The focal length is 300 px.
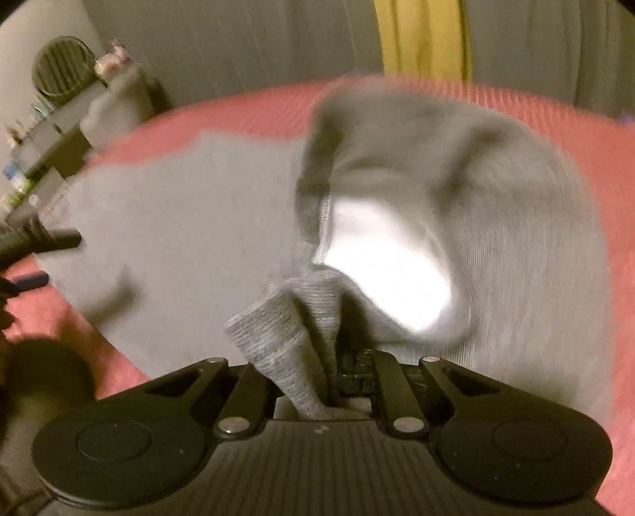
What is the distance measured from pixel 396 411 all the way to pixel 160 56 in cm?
150.3

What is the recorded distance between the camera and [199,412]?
0.062 metres

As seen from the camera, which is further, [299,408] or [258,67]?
[258,67]

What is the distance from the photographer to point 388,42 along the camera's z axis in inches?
26.45

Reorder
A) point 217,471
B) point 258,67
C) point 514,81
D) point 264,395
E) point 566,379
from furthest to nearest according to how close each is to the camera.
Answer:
point 258,67, point 514,81, point 566,379, point 264,395, point 217,471

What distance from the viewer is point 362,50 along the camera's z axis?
708 mm

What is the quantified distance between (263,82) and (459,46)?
68.0 cm

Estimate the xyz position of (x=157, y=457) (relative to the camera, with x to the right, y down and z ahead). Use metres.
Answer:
(-0.032, 0.036, 0.042)

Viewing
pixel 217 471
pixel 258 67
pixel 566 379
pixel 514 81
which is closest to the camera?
pixel 217 471

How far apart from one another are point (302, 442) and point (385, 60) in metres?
0.974

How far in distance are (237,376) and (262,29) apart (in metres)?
1.081

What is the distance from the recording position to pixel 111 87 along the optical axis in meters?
0.878

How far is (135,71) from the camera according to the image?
98.2 centimetres

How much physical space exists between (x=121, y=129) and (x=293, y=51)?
2.829 ft

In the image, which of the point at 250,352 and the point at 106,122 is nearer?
the point at 250,352

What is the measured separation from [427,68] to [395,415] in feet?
3.085

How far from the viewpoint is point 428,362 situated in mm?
84

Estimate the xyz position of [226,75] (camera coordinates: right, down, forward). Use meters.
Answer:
(-0.373, -0.753, 0.915)

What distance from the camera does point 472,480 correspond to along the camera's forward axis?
3.8 cm

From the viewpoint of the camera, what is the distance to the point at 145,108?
1.114 metres

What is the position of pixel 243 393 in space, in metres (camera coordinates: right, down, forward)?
(-0.021, 0.032, 0.070)

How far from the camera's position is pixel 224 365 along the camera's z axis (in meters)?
0.085
